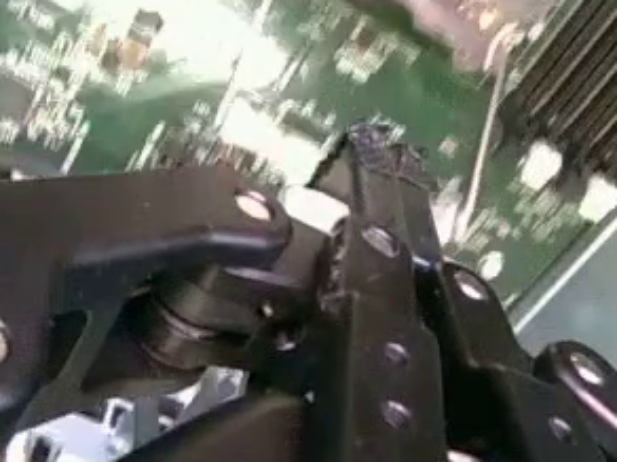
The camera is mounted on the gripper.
The direct distance between the surface at (100, 138) and the surface at (491, 140) works out to 10.9 centimetres.
Seen from the camera, the surface at (100, 138) lies at a depth of 23.6 centimetres.
The distance of the surface at (206, 62) from the surface at (258, 321) is about 12.6 centimetres.
The camera depth at the surface at (491, 140) is 23.5 centimetres.
The camera is separated from the surface at (206, 62) by 22.3 centimetres.
Between the surface at (229, 247) and the surface at (383, 387), the more distant from the lens is the surface at (229, 247).
